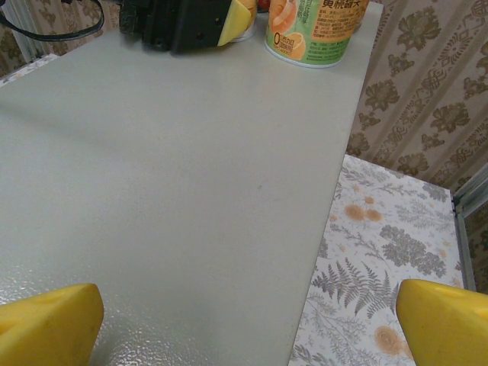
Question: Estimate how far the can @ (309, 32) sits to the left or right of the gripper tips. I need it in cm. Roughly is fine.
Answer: 5 centimeters to the right.

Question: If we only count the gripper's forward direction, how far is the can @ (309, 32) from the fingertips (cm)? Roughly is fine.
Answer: 19 centimeters.

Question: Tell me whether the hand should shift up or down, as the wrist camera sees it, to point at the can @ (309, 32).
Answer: Up.

